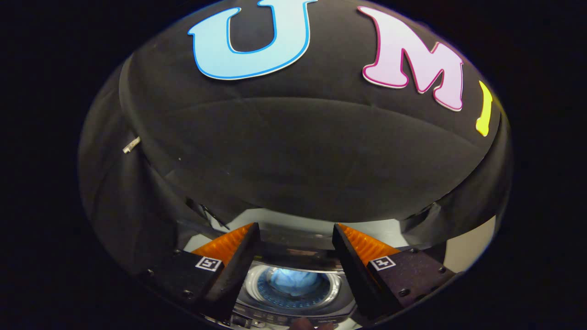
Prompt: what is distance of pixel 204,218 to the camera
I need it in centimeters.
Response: 107.1 centimeters

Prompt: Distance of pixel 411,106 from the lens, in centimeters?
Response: 26.7 centimeters

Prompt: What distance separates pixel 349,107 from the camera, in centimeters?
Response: 31.4 centimeters

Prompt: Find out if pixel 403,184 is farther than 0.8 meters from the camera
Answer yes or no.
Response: no

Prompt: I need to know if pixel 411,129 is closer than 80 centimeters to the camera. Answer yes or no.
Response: yes

